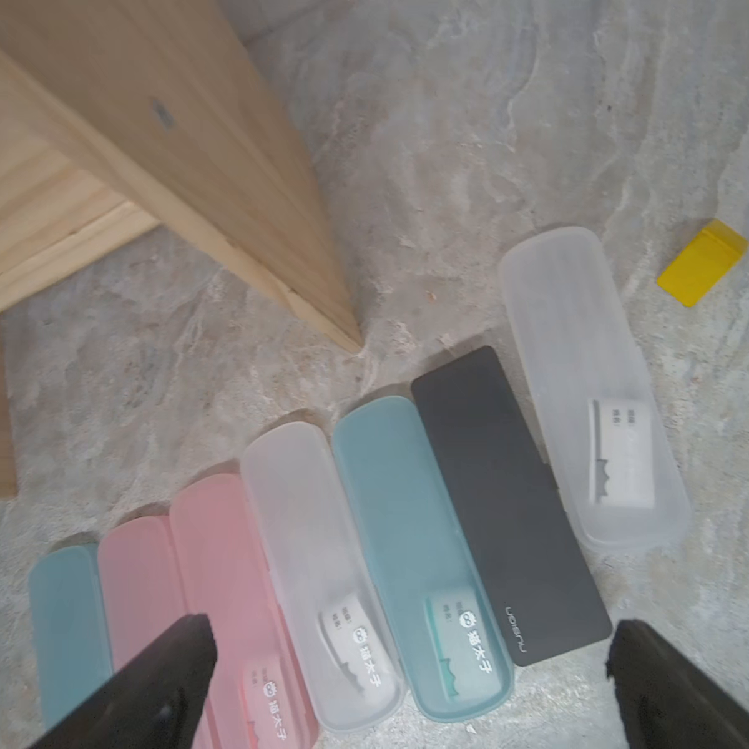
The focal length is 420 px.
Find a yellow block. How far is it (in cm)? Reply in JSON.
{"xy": [703, 261], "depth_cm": 28.6}
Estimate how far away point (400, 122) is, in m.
0.376
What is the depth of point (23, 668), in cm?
40.4
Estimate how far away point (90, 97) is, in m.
0.126
